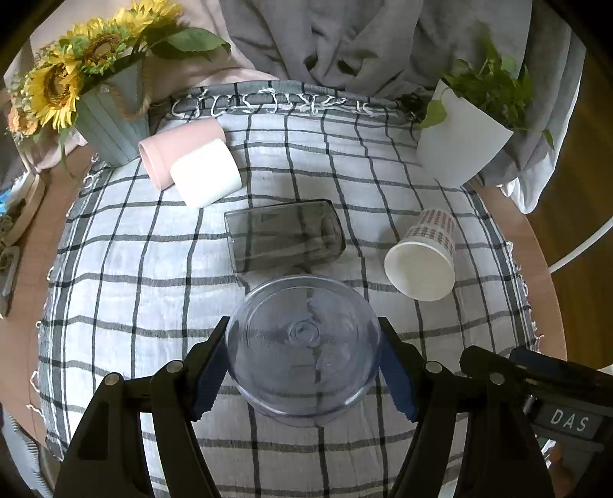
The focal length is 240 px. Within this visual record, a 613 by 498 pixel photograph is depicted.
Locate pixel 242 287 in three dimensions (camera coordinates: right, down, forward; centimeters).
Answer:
(-5.8, 2.6, 21.9)

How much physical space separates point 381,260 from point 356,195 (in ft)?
0.310

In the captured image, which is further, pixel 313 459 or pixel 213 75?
pixel 213 75

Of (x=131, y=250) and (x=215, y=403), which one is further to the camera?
(x=131, y=250)

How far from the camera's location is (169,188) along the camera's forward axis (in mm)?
265

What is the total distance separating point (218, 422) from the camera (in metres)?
0.160

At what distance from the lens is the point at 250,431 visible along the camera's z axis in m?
0.160

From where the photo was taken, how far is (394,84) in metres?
0.344

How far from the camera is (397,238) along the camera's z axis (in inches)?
10.48

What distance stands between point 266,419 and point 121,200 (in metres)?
0.325

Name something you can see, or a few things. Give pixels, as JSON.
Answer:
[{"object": "clear cup", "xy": [302, 344]}]

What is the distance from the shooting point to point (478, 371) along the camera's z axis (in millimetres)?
95

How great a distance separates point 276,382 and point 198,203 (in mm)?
214

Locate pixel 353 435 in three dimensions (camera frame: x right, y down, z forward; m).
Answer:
(0.045, 0.158, 0.165)

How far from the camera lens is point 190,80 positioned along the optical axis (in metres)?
0.304

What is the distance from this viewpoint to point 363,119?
37.5 centimetres

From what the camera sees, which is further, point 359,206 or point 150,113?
point 150,113

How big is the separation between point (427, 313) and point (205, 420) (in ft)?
0.805
